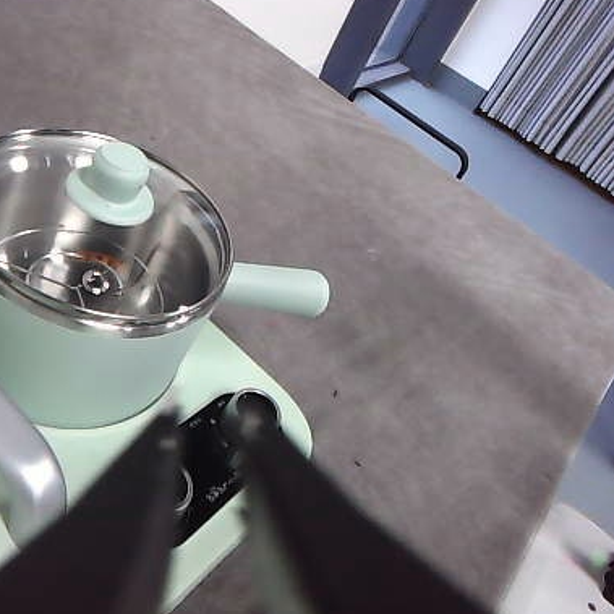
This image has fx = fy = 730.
- the lid knob @ (107, 190) depth along approach from the gripper tips (centimeters): 26.3
- the lid knob @ (107, 190) left or right of hand: left
